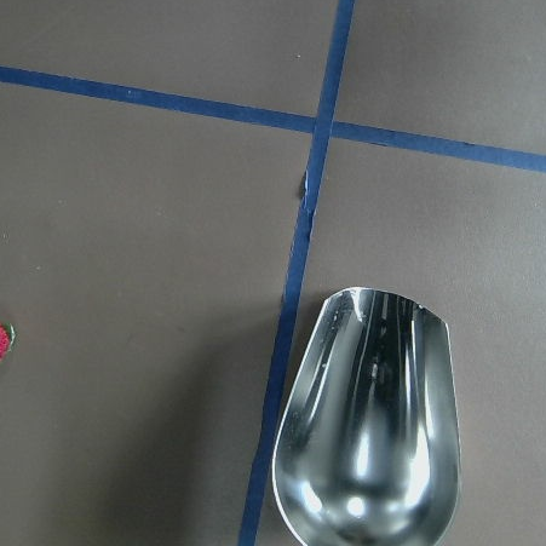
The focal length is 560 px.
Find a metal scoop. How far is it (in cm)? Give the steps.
Position in the image: (366, 460)
Endpoints: (283, 417), (455, 417)
Apparent size = 455 - 283 = 172 px
Actual size ≈ 9.4 cm
Distance = focal length * actual size / apparent size = 560 * 9.4 / 172 = 30.6 cm
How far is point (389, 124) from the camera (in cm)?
34.4
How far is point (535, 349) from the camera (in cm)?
33.1
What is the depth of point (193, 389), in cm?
34.1
